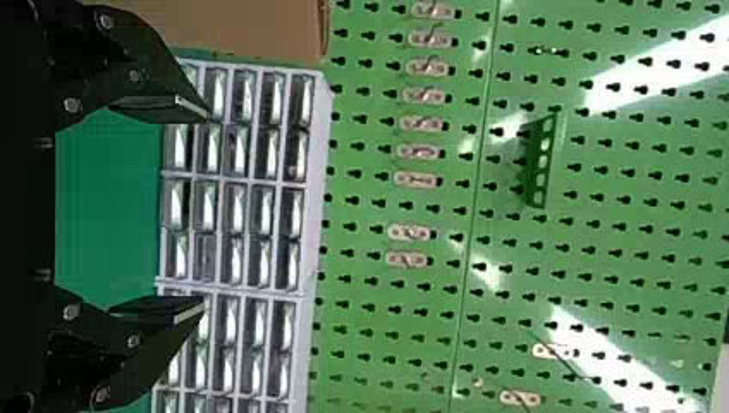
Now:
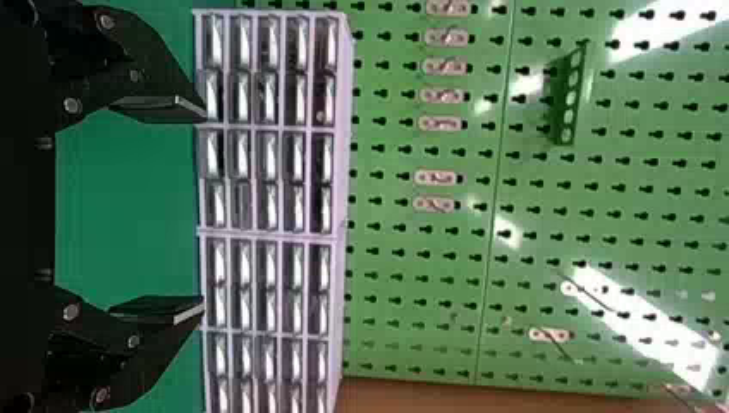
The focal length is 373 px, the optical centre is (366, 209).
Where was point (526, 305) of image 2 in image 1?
[498, 366]
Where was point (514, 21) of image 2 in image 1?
[490, 84]
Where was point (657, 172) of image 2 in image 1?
[625, 237]
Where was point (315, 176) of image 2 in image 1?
[283, 231]
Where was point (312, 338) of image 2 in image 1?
[271, 400]
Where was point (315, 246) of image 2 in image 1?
[279, 303]
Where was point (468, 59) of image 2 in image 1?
[444, 117]
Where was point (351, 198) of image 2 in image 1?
[322, 249]
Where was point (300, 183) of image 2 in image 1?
[267, 237]
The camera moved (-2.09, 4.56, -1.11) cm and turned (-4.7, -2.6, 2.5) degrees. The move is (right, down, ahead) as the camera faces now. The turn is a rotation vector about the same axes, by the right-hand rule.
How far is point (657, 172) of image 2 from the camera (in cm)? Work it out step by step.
Same point in image 1: (625, 237)
Lens distortion: small
Corrected for the turn = (625, 237) rotated by (4.7, 2.6, -2.5) degrees = (651, 195)
Disparity in y = 195 - 172 = 23 px
Pixels from centre = 195 - 209 = -14 px
Depth = (focal length * move down - pixels from centre * move ahead) / disparity = (373 * 4.56 - (-14) * (-1.11)) / 23 = (1700.88 - 15.54) / 23 = 1685.34 / 23 = 73.3 cm
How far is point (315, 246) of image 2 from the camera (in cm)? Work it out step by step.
Same point in image 1: (279, 303)
Lens distortion: small
Corrected for the turn = (279, 303) rotated by (4.7, 2.6, -2.5) degrees = (301, 274)
Disparity in y = 274 - 246 = 28 px
Pixels from centre = 274 - 209 = 65 px
Depth = (focal length * move down - pixels from centre * move ahead) / disparity = (373 * 4.56 - 65 * (-1.11)) / 28 = (1700.88 - (-72.15)) / 28 = 1773.03 / 28 = 63.3 cm
